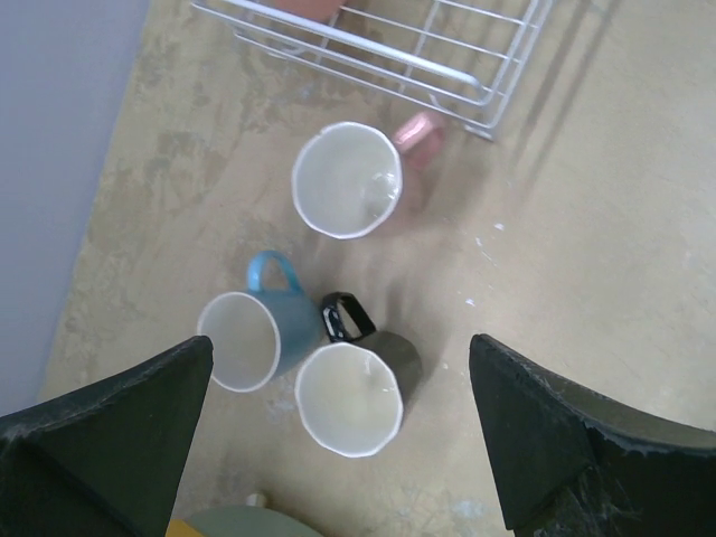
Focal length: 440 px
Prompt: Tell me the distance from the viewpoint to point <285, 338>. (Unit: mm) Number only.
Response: 352

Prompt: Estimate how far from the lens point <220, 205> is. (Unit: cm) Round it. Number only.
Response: 48

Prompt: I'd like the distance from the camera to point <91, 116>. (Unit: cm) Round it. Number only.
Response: 51

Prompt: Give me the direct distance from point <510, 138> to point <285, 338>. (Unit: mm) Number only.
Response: 256

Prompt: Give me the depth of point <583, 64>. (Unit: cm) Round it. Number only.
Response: 35

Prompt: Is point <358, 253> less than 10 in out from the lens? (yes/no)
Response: No.

